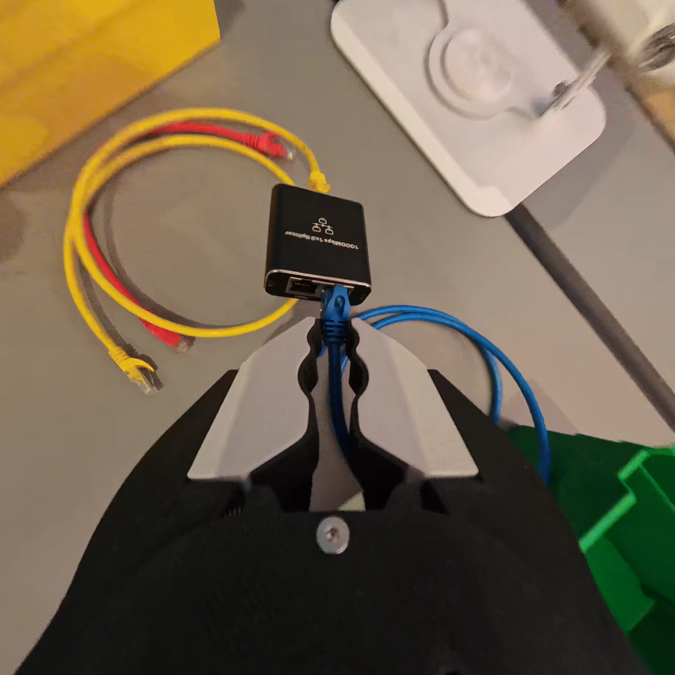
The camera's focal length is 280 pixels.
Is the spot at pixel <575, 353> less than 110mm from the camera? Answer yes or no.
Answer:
no
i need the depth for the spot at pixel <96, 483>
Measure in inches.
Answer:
7.9in
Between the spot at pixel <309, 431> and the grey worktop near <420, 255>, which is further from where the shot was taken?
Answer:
the grey worktop near <420, 255>
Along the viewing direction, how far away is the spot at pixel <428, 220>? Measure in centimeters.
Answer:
23.9cm
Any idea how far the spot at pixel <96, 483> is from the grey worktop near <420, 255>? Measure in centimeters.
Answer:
29.8cm
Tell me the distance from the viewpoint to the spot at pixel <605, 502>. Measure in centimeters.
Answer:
13.4cm
